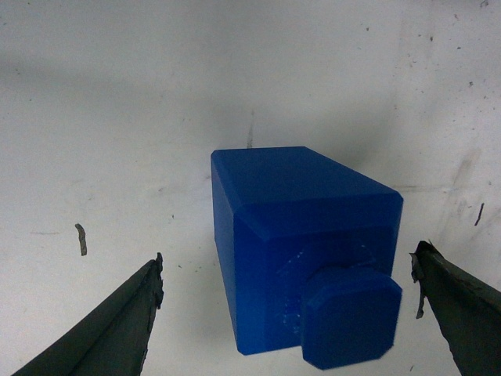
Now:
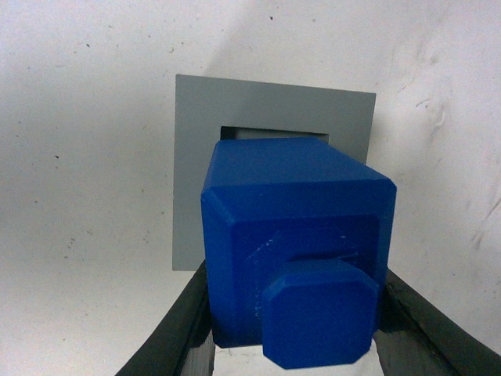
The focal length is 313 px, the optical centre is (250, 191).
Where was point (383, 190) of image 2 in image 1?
on the gripper
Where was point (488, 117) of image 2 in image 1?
out of view
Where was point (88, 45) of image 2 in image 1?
out of view
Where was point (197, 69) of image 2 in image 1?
out of view
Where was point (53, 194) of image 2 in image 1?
out of view
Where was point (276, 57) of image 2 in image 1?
out of view
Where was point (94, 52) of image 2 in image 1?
out of view
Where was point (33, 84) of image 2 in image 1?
out of view
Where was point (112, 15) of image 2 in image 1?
out of view
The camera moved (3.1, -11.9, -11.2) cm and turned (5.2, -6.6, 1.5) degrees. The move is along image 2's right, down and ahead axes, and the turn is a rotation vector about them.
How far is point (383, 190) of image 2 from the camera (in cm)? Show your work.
Same point in image 1: it moves with the camera, so can't triangulate
Depth by eye ≈ 7.5 cm
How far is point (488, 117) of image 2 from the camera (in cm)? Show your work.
Same point in image 1: out of view, so can't triangulate
Depth by eye ≈ 23.8 cm
